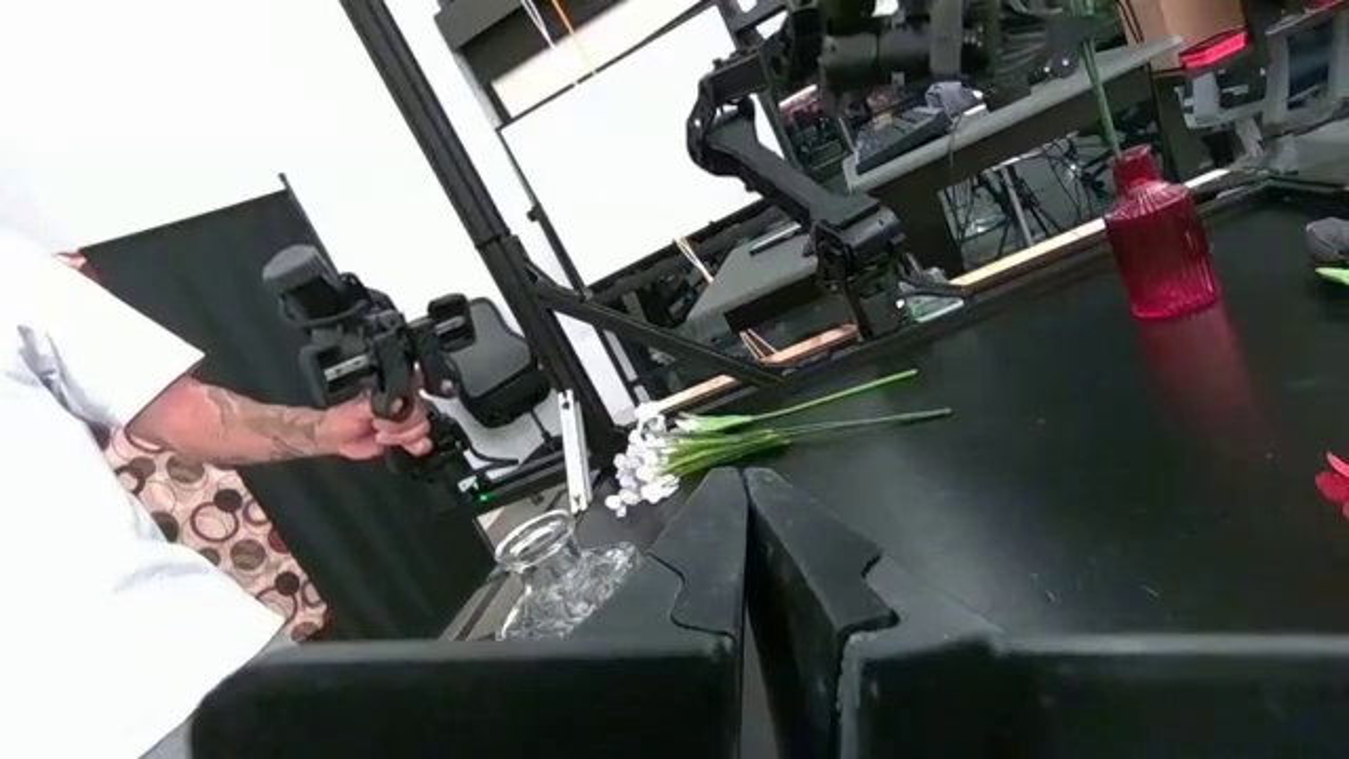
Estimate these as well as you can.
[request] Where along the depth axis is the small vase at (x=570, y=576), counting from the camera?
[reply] ~359 millimetres
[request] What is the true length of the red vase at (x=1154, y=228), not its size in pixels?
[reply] ~129 millimetres
